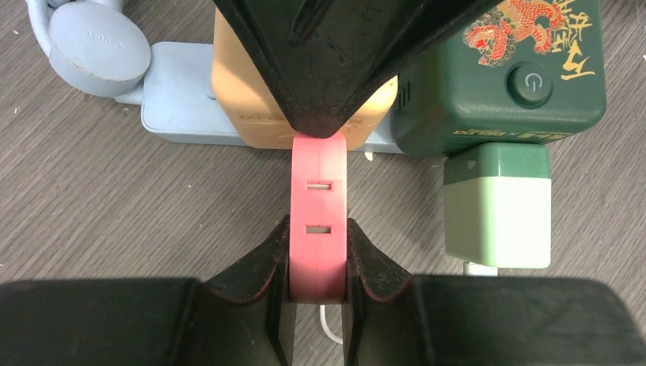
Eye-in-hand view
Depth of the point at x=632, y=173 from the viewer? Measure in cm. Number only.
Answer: 20.0
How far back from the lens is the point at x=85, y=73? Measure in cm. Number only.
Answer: 13.1
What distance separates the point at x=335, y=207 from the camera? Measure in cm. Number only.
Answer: 10.2
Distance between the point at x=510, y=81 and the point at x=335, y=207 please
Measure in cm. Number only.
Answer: 6.7
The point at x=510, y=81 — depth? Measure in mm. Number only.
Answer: 105
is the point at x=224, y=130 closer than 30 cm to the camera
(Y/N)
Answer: Y
